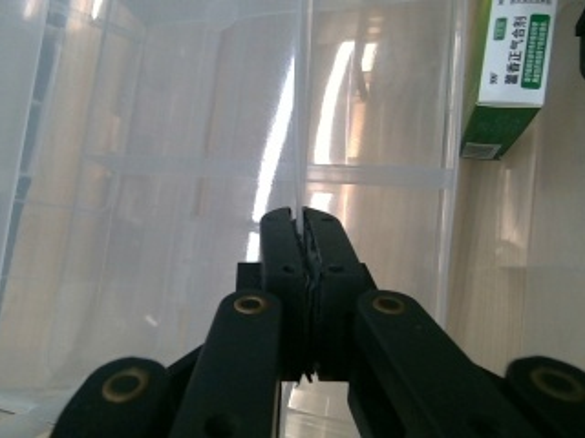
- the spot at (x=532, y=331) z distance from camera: 0.262 meters
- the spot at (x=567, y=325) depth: 0.258 meters
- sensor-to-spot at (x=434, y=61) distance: 0.296 meters
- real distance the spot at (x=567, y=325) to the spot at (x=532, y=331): 0.019 meters
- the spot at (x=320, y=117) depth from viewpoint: 0.316 meters
